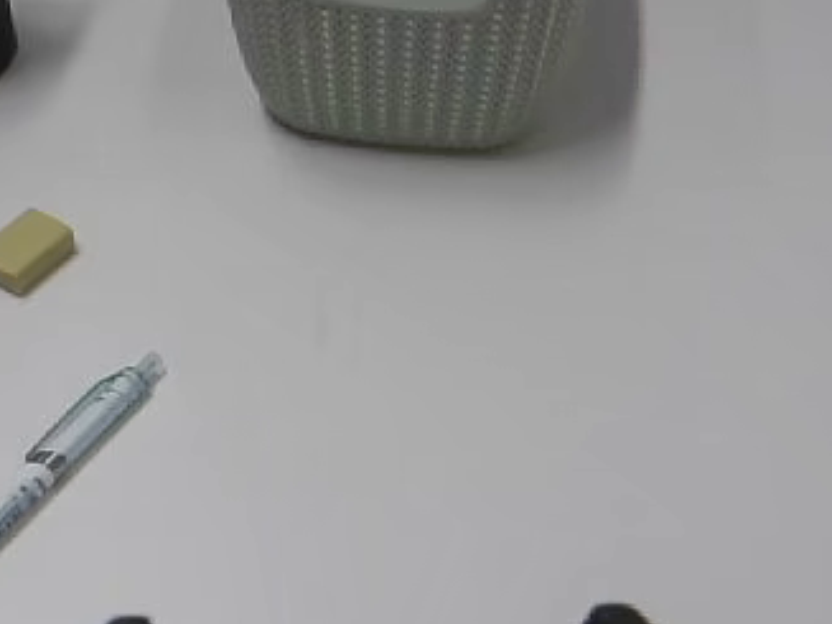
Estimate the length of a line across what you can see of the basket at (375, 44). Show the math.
Physical size ≈ 13.0 cm
Edge pixels: (235, 17), (578, 17)
Apparent size = 578 − 235 = 343 px
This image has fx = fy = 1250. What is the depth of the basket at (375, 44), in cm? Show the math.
Depth = focal length × physical size ÷ apparent size = 1250 × 13.0 ÷ 343 = 47.4 cm
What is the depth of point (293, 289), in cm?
46.7
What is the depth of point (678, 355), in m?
0.454
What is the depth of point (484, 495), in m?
0.412
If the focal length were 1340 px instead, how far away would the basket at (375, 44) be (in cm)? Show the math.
Depth = focal length × physical size ÷ apparent size = 1340 × 13.0 ÷ 343 = 50.8 cm
